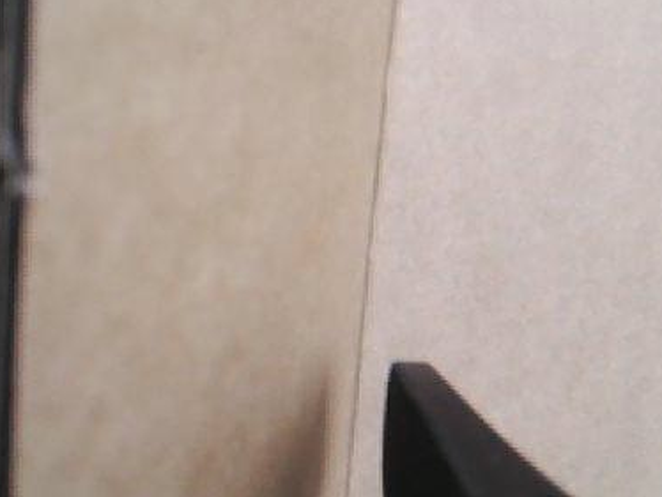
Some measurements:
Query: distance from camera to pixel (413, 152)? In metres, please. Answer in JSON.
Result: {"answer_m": 0.147}
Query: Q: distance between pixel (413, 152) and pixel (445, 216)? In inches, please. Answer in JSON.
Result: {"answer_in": 0.6}
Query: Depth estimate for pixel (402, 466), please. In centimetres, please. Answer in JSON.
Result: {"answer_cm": 11.0}
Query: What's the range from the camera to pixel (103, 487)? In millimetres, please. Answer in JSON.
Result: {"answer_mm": 70}
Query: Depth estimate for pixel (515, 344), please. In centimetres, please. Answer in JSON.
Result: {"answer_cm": 17.5}
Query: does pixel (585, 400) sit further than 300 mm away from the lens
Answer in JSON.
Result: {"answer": false}
